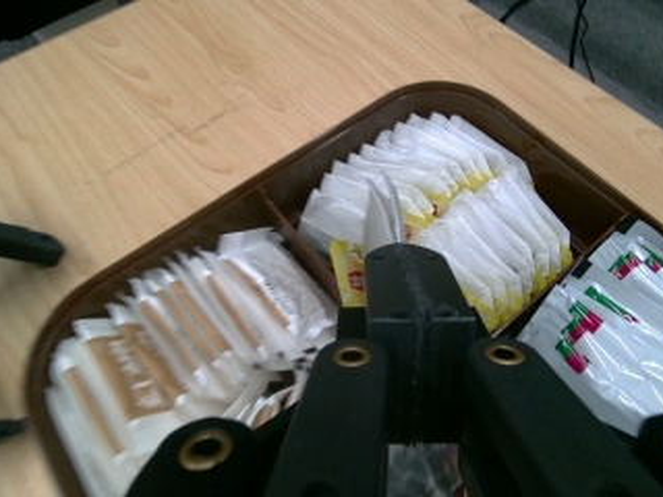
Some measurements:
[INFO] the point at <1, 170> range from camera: 316mm
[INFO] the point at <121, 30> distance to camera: 375mm
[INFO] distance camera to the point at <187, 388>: 187mm
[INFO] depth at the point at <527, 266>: 215mm
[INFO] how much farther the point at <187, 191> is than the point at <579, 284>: 103mm
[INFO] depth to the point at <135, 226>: 287mm
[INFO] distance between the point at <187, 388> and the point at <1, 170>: 234mm
